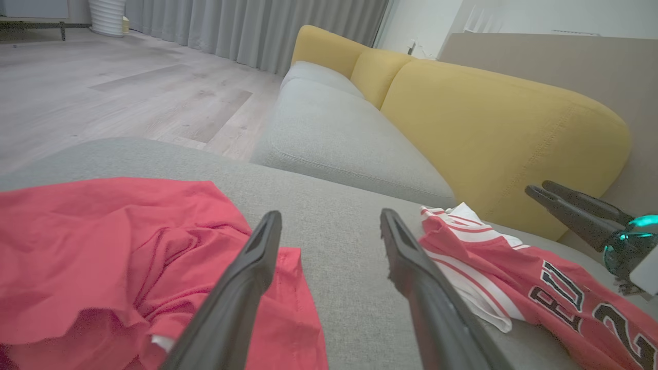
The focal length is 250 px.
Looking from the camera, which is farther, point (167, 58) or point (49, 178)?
point (167, 58)

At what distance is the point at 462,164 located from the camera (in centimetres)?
76.4

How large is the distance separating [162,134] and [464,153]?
1.23 metres

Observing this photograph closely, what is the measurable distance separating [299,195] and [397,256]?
0.28 meters

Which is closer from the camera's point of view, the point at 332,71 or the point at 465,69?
the point at 465,69

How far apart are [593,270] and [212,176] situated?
733 millimetres

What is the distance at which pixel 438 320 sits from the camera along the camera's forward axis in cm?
6.1

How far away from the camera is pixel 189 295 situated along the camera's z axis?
0.484 feet

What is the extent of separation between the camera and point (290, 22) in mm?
3095

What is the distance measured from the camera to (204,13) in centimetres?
294.9

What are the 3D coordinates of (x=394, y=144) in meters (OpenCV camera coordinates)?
(0.210, -0.168, 0.807)

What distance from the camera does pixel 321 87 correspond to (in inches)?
52.22

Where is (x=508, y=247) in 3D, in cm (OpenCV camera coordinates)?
(19.3, 5.5, 26.6)

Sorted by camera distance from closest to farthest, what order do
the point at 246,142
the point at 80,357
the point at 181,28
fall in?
the point at 80,357
the point at 246,142
the point at 181,28

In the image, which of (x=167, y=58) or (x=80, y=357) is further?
(x=167, y=58)

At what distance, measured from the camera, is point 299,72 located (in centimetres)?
169.8

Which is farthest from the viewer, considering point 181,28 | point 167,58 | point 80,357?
point 181,28

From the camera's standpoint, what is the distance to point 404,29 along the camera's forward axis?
2.34 metres

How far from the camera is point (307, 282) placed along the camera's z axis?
0.750 ft

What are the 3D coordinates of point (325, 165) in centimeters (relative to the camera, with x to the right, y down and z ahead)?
(-0.8, -7.1, 58.3)

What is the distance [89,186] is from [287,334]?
21.1 centimetres

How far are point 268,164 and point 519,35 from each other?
1.25 metres

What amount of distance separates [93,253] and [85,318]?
1.85 inches
